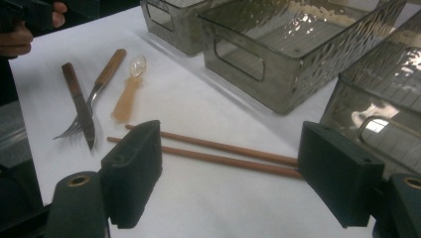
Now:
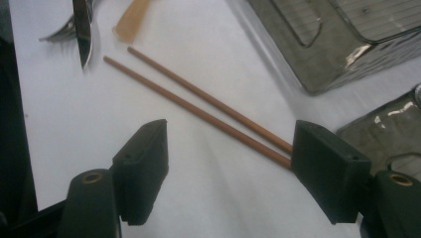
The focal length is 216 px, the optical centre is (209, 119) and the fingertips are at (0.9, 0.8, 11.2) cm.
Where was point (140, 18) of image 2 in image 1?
[131, 102]
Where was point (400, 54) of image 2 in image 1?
[331, 65]
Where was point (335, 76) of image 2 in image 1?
[291, 92]
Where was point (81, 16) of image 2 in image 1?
[84, 113]
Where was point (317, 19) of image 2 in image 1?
[260, 60]
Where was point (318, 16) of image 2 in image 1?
[259, 58]
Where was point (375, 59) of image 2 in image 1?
[314, 71]
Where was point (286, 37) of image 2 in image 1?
[247, 82]
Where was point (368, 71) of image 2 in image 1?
[317, 84]
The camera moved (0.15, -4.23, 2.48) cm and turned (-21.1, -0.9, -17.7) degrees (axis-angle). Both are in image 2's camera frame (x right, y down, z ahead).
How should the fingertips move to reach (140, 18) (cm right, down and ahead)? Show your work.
Match in image 1: (131, 102)
Lens distortion: small
Without the rotation = (131, 102) rotated by (21.1, 0.9, 17.7) degrees = (148, -10)
Disparity in y = -10 − 18 = -28 px
Pixels from centre = -10 − 119 = -129 px
Depth = (focal length × move down − pixels from centre × move ahead) ÷ disparity = (216 × (-4.23) − (-129) × 2.48) ÷ (-28) = (-913.68 − (-319.92)) ÷ (-28) = -593.76 ÷ (-28) = 21.2 cm
Right of the camera ≈ -6.8 cm
Down from the camera ≈ -10.1 cm
Offset = (right, down, depth) − fingertips = (-6.8, -10.1, 21.2) − (0.9, 0.8, 11.2) = (-7.7, -10.9, 10.0) cm
Would the fingertips close on that exact spot? no
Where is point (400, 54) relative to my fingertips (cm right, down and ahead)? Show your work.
Match in image 1: (331, 65)
Lens distortion: small
Without the rotation = (331, 65) rotated by (21.1, 0.9, 17.7) degrees = (379, 18)
Disparity in y = 18 − 54 = -36 px
Pixels from centre = 18 − 119 = -101 px
Depth = (focal length × move down − pixels from centre × move ahead) ÷ disparity = (216 × (-4.23) − (-101) × 2.48) ÷ (-36) = (-913.68 − (-250.48)) ÷ (-36) = -663.2 ÷ (-36) = 18.4 cm
Right of the camera ≈ 16.4 cm
Down from the camera ≈ -5.7 cm
Offset = (right, down, depth) − fingertips = (16.4, -5.7, 18.4) − (0.9, 0.8, 11.2) = (15.5, -6.5, 7.2) cm
Would the fingertips close on that exact spot? no
